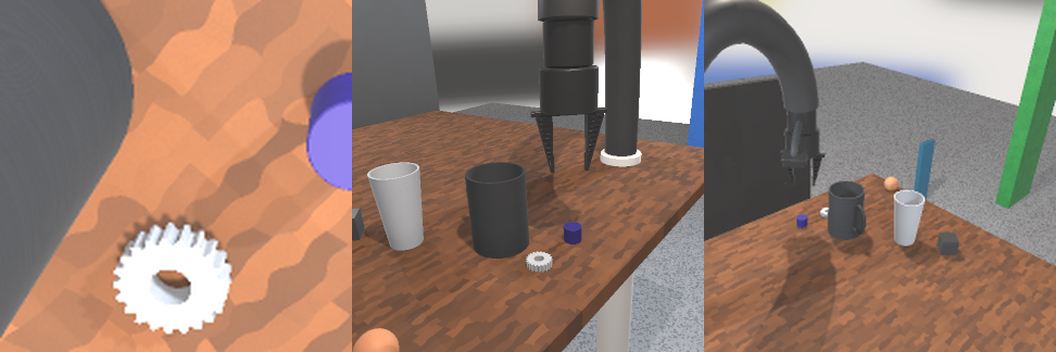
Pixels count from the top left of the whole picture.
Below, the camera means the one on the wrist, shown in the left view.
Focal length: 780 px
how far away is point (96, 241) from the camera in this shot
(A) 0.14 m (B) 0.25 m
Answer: (B)
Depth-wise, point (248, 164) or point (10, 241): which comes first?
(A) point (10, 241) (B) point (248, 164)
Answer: (A)
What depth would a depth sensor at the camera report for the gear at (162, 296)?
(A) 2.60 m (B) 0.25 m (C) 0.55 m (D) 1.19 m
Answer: (B)
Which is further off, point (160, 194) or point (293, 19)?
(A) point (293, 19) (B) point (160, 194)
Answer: (B)
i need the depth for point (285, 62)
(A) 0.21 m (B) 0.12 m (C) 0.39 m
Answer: (A)
